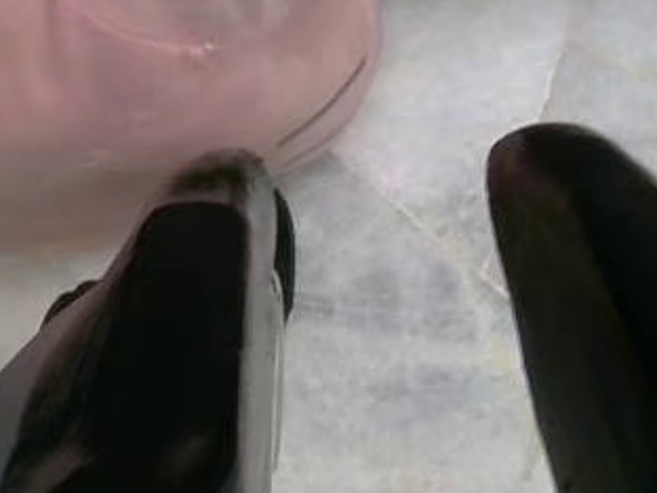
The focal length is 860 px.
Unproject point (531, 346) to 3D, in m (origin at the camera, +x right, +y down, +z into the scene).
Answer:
(0.021, 0.010, 0.092)

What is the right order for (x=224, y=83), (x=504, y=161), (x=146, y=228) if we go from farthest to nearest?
(x=224, y=83)
(x=504, y=161)
(x=146, y=228)

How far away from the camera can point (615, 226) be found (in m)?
0.076

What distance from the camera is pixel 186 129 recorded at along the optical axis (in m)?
0.390

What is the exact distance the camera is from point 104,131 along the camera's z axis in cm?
37.0

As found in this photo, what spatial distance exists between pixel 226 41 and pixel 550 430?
29.2cm

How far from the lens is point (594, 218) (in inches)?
3.07

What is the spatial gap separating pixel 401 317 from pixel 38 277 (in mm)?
264

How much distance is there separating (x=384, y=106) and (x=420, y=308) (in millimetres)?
144

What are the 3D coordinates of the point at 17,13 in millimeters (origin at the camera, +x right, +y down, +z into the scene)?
(-120, -90, 314)

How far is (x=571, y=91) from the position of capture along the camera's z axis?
2.005ft

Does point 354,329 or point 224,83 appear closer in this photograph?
point 224,83

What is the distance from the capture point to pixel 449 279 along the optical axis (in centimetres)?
61.9

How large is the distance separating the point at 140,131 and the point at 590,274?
0.327m

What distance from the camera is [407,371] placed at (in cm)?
62.3

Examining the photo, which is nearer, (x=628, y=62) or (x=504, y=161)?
(x=504, y=161)

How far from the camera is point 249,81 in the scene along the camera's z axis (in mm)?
388

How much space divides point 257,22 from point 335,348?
0.310m

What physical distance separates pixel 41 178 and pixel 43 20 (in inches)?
3.77

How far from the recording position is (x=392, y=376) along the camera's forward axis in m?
0.622

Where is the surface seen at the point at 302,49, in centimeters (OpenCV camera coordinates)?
(-1.3, -9.6, 40.7)

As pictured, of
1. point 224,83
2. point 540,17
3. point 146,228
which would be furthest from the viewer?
point 540,17
